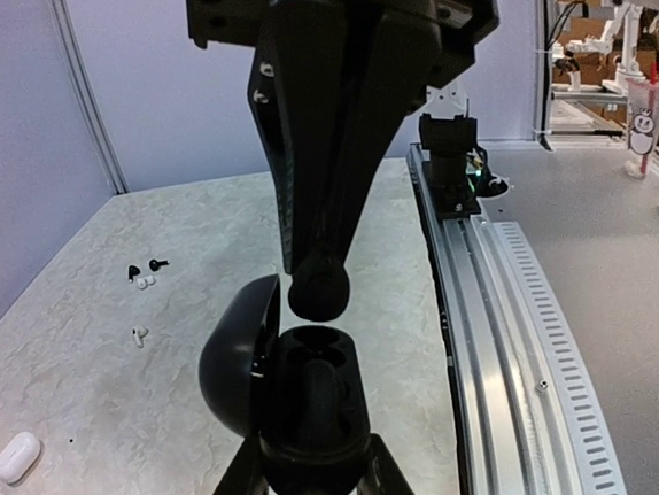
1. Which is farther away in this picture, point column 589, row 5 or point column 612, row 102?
point column 612, row 102
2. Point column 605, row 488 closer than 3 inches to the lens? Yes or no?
no
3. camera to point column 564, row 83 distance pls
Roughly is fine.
41 inches
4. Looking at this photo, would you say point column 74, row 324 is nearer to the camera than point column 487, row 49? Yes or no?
yes
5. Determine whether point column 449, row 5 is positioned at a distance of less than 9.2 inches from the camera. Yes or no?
yes
